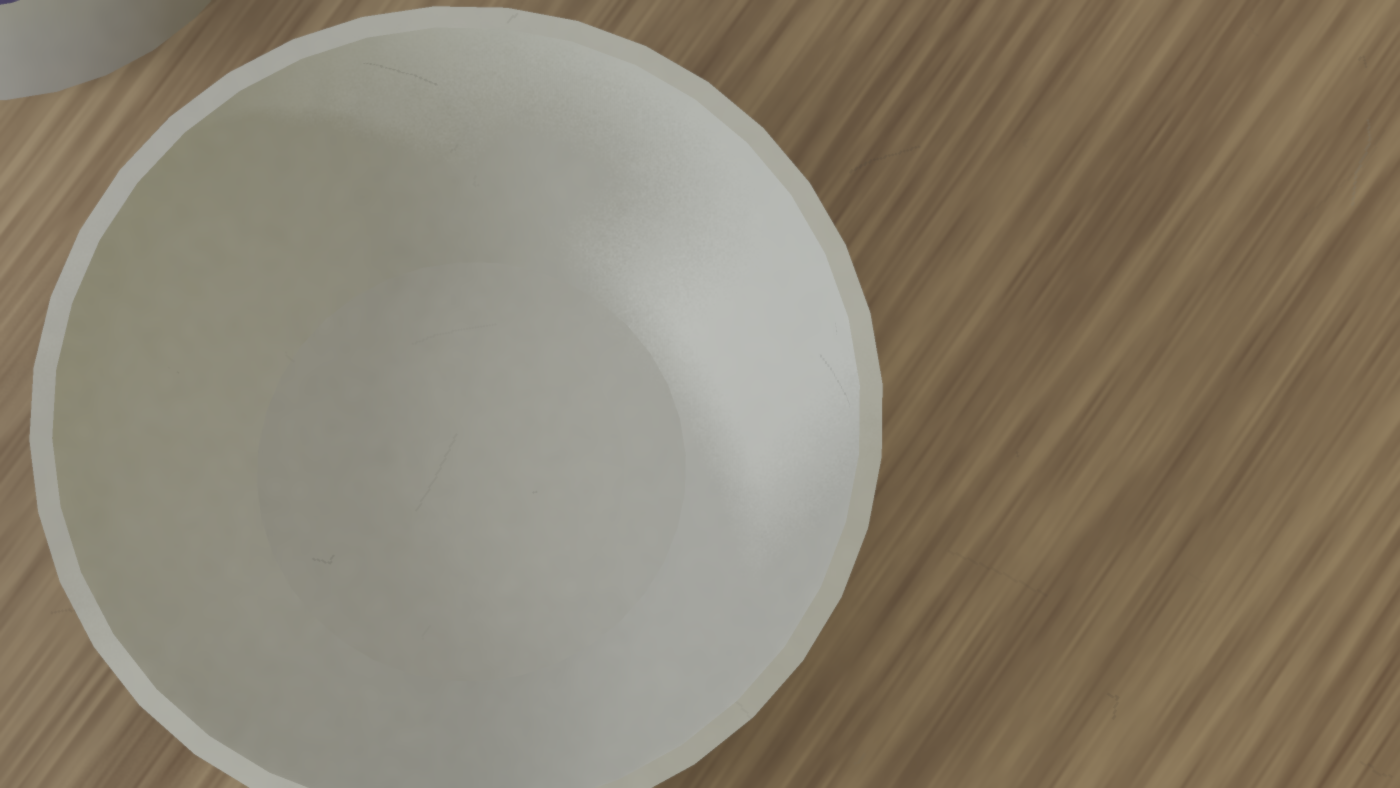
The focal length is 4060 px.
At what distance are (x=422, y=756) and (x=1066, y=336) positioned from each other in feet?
0.363

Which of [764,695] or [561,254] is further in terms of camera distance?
[561,254]

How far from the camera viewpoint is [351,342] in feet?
1.890

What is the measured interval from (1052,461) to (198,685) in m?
0.125

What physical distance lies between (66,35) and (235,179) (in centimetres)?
3.3

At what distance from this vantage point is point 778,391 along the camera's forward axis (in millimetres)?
562

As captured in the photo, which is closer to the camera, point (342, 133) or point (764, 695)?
point (764, 695)

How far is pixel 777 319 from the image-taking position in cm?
56.0

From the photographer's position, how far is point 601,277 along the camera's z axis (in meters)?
0.576

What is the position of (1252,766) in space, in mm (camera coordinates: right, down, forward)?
(77, 52, 566)

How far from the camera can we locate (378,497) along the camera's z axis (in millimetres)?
571

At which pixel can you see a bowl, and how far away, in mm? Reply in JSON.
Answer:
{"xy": [456, 412], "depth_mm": 574}

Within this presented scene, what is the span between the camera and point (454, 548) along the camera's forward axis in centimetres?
56.9

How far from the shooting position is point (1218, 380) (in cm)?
57.9

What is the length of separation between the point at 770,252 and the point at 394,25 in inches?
2.36

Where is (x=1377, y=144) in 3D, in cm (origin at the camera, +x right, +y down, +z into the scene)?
(9.8, -3.6, 58.7)

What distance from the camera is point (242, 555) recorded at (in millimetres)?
566

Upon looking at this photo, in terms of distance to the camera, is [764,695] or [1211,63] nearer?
[764,695]
